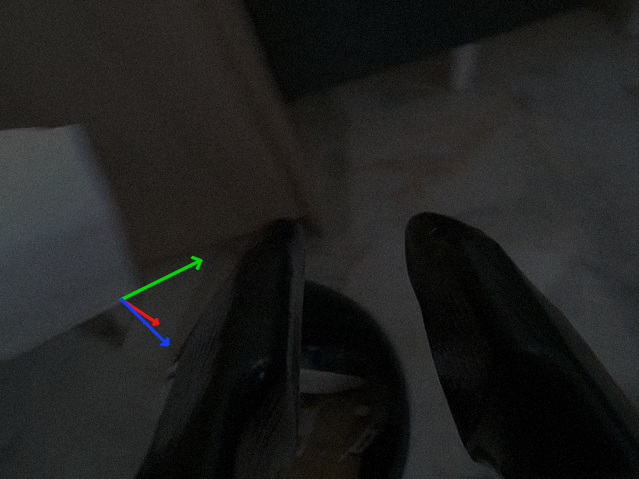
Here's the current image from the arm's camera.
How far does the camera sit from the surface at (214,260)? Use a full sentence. As far as I can tell, the surface at (214,260) is 892 mm from the camera.
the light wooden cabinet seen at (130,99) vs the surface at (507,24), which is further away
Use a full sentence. Out of the light wooden cabinet seen at (130,99) and the surface at (507,24), the one further from the camera is the surface at (507,24).
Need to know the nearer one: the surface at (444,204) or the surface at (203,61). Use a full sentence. Measured from the camera, the closer of the surface at (444,204) and the surface at (203,61) is the surface at (203,61).
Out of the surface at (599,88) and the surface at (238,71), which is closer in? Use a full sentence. Of the surface at (599,88) and the surface at (238,71), nearest the camera position is the surface at (238,71).
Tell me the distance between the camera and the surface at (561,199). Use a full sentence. The distance between the camera and the surface at (561,199) comes out to 802 mm.
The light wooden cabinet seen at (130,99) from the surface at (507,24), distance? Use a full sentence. The direct distance between the light wooden cabinet seen at (130,99) and the surface at (507,24) works out to 738 mm.
